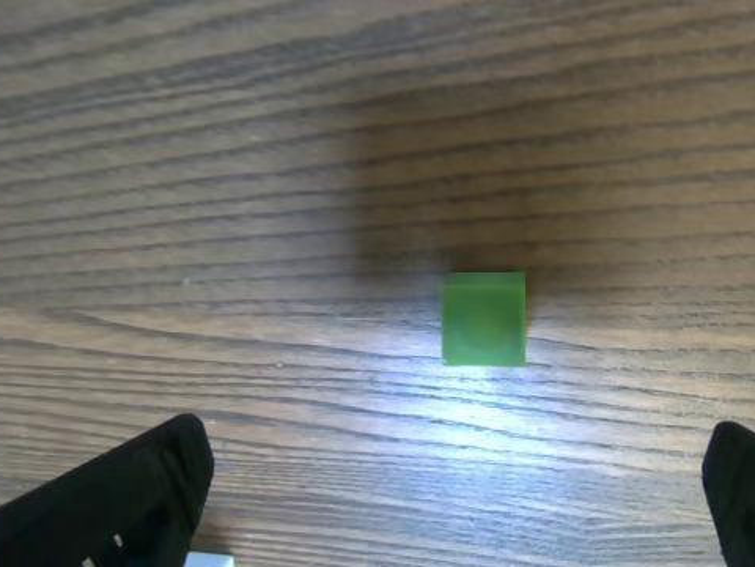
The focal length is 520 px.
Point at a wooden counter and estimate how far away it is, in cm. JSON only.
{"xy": [189, 126], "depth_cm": 18.8}
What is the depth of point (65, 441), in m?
0.21
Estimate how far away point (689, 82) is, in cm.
16.6
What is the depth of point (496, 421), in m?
0.19
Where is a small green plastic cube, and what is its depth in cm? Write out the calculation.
Pixel: (483, 318)
Edges: (442, 318), (526, 318)
Apparent size = 526 − 442 = 84 px
Physical size ≈ 2.6 cm
Distance from the camera = focal length × physical size / apparent size = 520 × 2.6 / 84 = 16.1 cm
